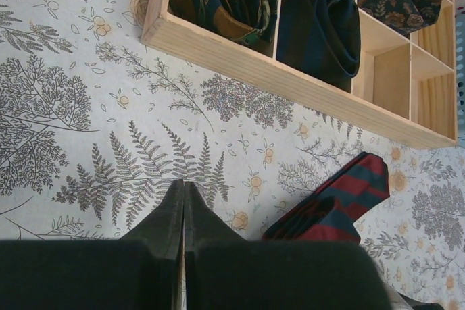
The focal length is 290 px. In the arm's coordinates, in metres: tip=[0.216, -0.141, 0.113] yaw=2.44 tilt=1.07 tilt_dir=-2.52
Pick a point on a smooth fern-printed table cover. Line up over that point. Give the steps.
Smooth fern-printed table cover: at (60, 119)
Where the gripper would land: (133, 189)
Error right in the picture ≈ -0.061 m
Error up in the picture ≈ 0.054 m
Picture right, in the arm's axes = (cos(yaw), sin(yaw)) = (cos(2.44), sin(2.44)) = (-0.764, 0.645)
Picture up, in the arm's axes = (-sin(yaw), cos(yaw)) = (-0.645, -0.764)
Move = error right · picture right + error up · picture up = -0.061 · (-0.764, 0.645) + 0.054 · (-0.645, -0.764) = (0.012, -0.081) m
Target = tip + move = (0.216, -0.141) + (0.012, -0.081) = (0.228, -0.222) m
Length of the move = √(0.012² + (-0.081)²) = 0.082 m
Lined up already (within 0.02 m)? 0.082 ≥ 0.02, so no
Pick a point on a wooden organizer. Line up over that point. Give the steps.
Wooden organizer: at (396, 100)
Where the gripper would land: (133, 189)
Error right in the picture ≈ 0.331 m
Error up in the picture ≈ 0.116 m
Picture right, in the arm's axes = (cos(yaw), sin(yaw)) = (cos(2.44), sin(2.44)) = (-0.764, 0.645)
Picture up, in the arm's axes = (-sin(yaw), cos(yaw)) = (-0.645, -0.764)
Move = error right · picture right + error up · picture up = 0.331 · (-0.764, 0.645) + 0.116 · (-0.645, -0.764) = (-0.328, 0.125) m
Target = tip + move = (0.216, -0.141) + (-0.328, 0.125) = (-0.112, -0.016) m
Length of the move = √((-0.328)² + 0.125²) = 0.351 m
Lined up already (within 0.02 m)? 0.351 ≥ 0.02, so no
